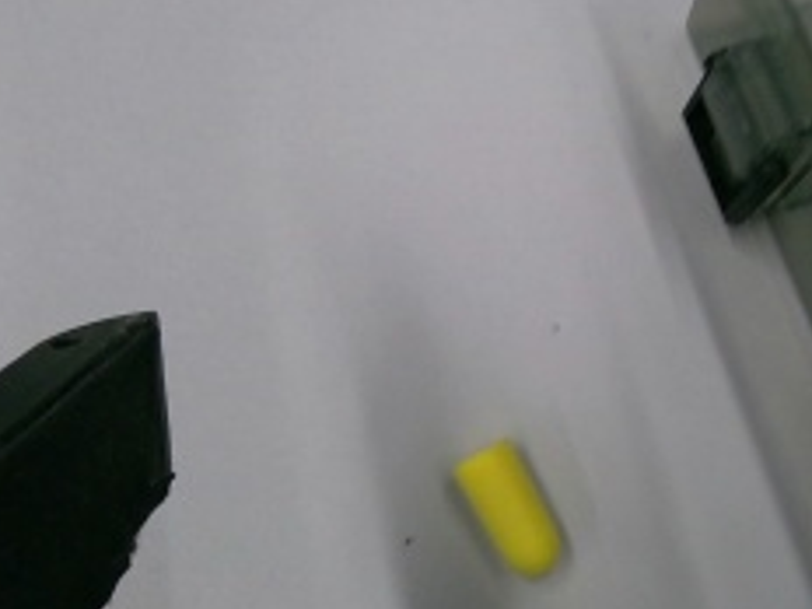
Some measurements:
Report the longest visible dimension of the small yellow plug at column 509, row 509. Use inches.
Approximately 1.0 in

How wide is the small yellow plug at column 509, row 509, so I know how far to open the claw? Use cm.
Approximately 1.3 cm

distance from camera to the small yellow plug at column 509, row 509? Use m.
Approximately 0.136 m

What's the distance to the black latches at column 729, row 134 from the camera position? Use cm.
Approximately 14.1 cm

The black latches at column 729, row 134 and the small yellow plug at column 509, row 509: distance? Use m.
Approximately 0.080 m

